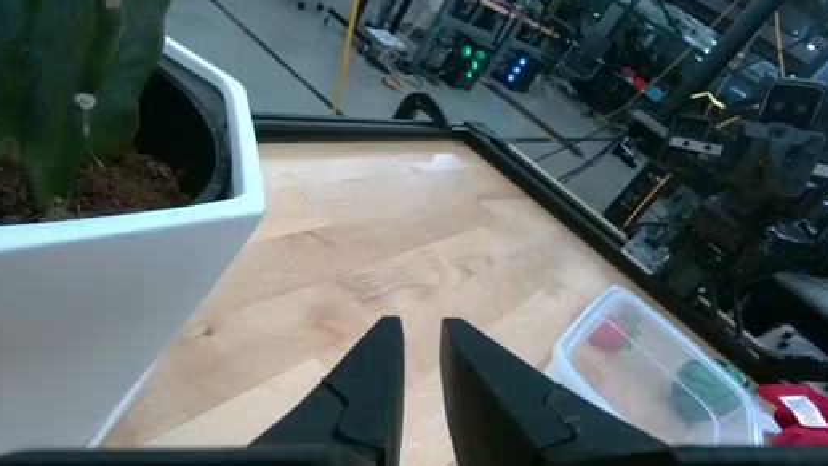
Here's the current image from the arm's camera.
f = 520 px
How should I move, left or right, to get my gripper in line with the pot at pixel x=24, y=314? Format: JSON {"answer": "left"}
